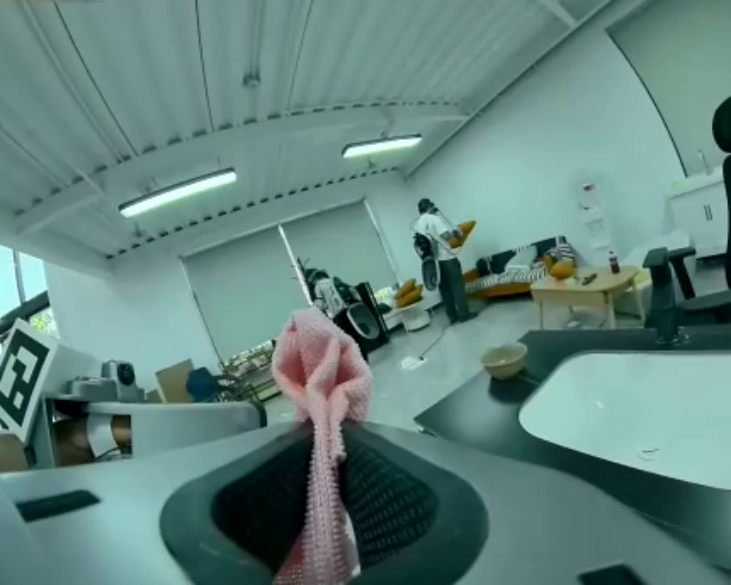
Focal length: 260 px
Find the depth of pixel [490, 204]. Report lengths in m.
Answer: 3.75
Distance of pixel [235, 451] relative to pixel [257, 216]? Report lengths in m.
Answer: 4.38
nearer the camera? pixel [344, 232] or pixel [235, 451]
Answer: pixel [235, 451]
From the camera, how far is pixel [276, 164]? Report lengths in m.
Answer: 2.98
